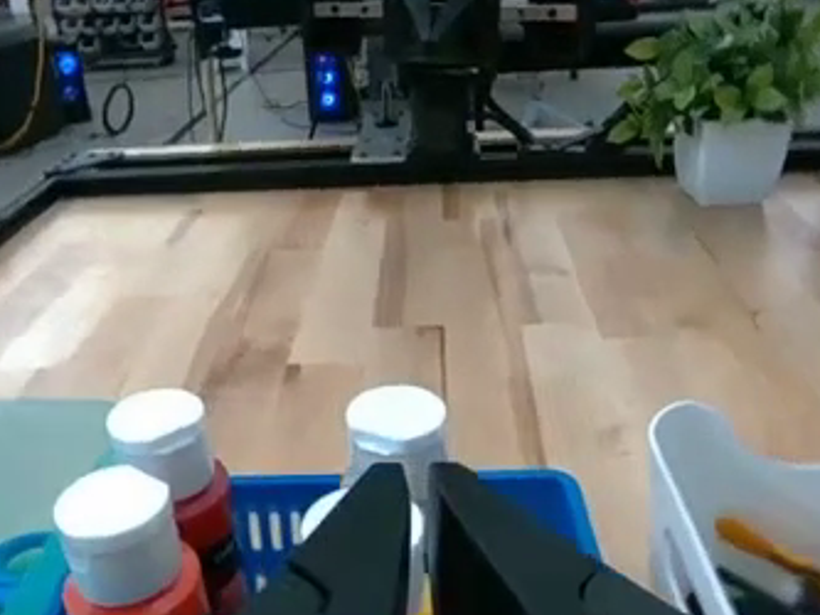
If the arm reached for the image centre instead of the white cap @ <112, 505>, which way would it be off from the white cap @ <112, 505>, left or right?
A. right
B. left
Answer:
A
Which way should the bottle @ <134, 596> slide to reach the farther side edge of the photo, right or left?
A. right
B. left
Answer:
A
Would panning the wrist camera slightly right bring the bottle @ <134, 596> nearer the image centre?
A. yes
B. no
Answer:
B
